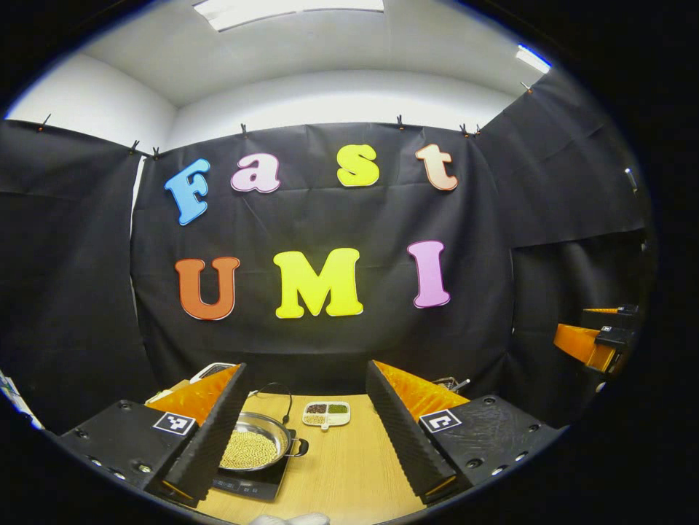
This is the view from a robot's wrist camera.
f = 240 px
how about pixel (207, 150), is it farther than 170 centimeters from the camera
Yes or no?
No
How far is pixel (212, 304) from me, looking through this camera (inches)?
Depth: 32.1 inches.
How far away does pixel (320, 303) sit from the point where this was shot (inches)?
Approximately 34.2 inches.
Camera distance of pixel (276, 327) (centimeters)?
Around 83.8 centimeters.
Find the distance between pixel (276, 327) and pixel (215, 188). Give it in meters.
Estimated: 0.717 meters.
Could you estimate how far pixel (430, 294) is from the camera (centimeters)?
It's roughly 89.9 centimeters from the lens.
